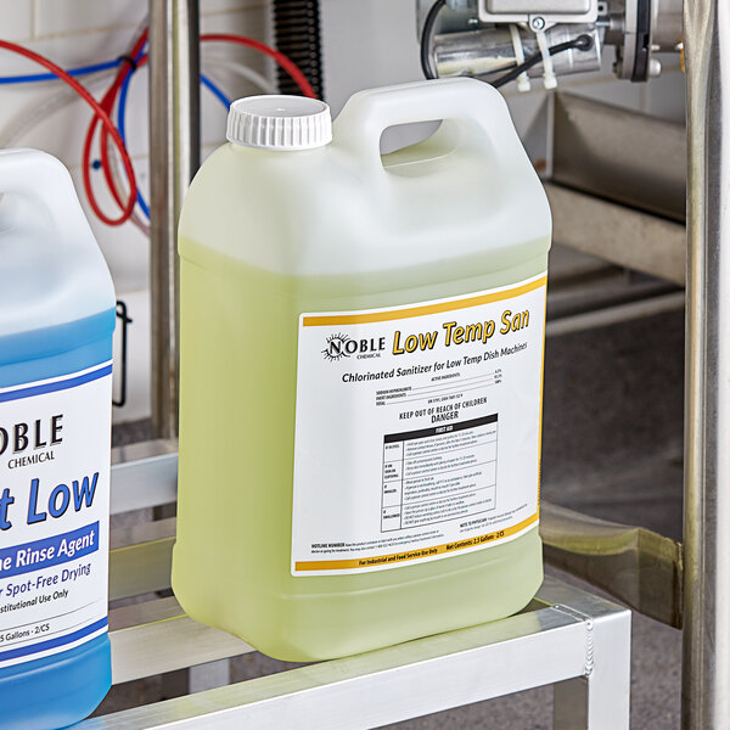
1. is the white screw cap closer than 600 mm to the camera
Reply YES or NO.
NO
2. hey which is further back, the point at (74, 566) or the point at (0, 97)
point at (0, 97)
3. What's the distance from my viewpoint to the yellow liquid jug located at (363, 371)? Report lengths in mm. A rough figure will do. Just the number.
1189
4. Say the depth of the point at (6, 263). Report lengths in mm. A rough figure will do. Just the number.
1131
